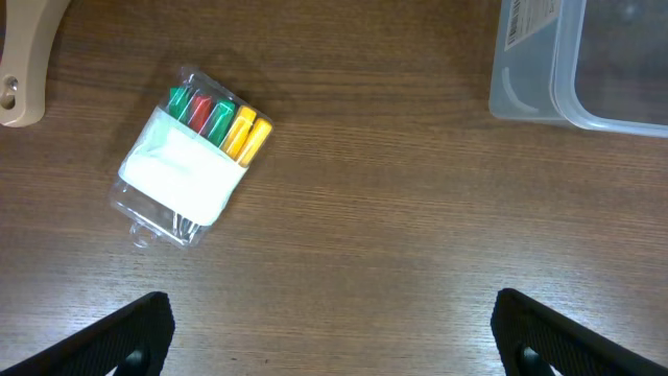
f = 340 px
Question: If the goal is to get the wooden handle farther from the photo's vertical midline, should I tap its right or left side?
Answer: right

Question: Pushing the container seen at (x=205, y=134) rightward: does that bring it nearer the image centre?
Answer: yes

